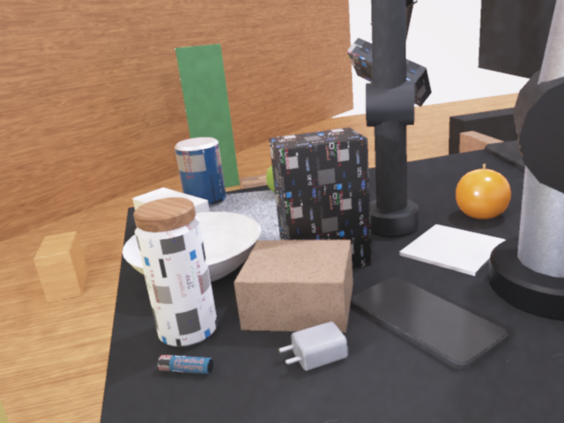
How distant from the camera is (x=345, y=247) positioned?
1.828 feet

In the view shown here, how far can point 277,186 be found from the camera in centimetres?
61.3

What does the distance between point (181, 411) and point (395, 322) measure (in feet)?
0.715

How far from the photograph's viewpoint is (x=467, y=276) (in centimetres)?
58.4

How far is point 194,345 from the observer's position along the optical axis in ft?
1.700

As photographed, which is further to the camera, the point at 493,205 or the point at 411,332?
the point at 493,205

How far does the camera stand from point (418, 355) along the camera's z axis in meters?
0.463

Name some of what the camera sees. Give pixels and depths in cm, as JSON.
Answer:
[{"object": "can", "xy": [201, 169], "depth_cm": 85.4}, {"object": "jar", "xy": [175, 270], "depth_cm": 47.9}, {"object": "box", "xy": [295, 285], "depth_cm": 49.8}, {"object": "charger", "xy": [317, 346], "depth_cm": 45.6}]

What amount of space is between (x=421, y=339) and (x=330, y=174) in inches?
8.33

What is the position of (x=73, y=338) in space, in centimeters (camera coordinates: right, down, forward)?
(-80.6, 49.4, 200.3)

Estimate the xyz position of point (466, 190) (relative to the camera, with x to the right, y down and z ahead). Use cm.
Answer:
(26.5, -3.0, 70.4)

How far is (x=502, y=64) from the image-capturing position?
1080mm

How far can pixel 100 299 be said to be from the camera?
2.271 m

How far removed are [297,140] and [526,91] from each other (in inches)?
9.92

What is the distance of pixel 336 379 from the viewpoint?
0.446 m

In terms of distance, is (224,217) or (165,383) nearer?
(165,383)

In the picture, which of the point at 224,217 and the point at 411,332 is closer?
the point at 411,332

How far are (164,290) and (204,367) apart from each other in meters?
0.082
